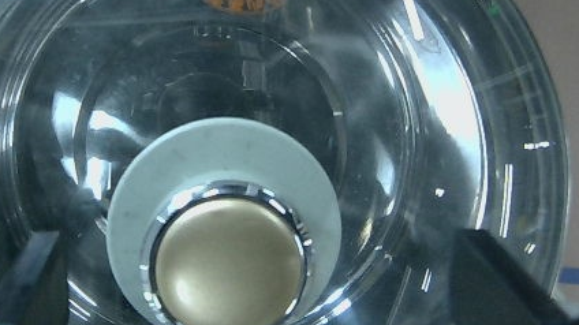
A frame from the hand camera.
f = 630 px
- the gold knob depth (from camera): 14.7 cm
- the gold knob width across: 3.6 cm
